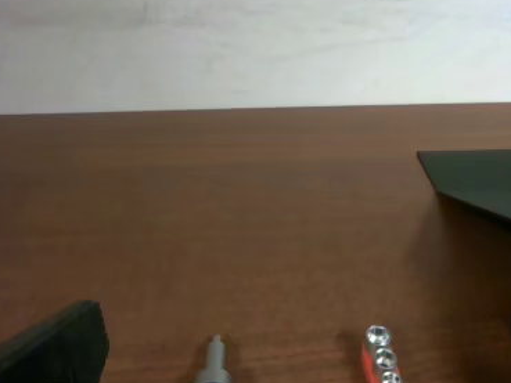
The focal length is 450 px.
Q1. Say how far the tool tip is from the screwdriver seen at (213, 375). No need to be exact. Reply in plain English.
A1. From the end effector fingertips to the screwdriver seen at (213, 375) it is 19 cm.

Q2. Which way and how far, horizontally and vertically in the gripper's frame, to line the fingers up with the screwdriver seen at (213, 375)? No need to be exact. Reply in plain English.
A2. In the gripper's own frame, pointing the fingers straight at the screwdriver seen at (213, 375) calls for a shift of 6 cm to the left and 15 cm down.

